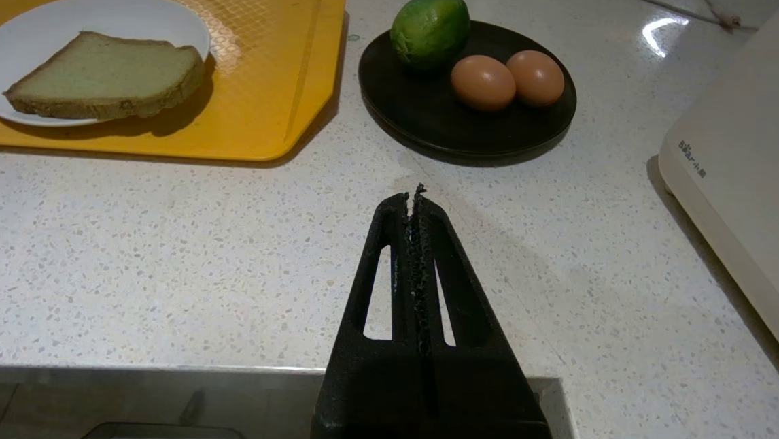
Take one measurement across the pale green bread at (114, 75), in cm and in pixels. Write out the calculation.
Physical span ≈ 14.2 cm
Endpoints: (30, 73), (202, 79)
Apparent span = √((202 - 30)² + (79 - 73)²) = 172 px
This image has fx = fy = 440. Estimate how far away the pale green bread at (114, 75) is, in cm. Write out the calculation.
Depth = focal length · physical span / apparent span = 440 · 14.2 / 172 = 36.3 cm
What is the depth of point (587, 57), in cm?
47.1
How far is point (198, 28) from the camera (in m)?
0.426
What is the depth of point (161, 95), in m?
0.342
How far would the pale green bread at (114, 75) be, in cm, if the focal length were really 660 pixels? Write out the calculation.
Depth = focal length · physical span / apparent span = 660 · 14.2 / 172 = 54.5 cm
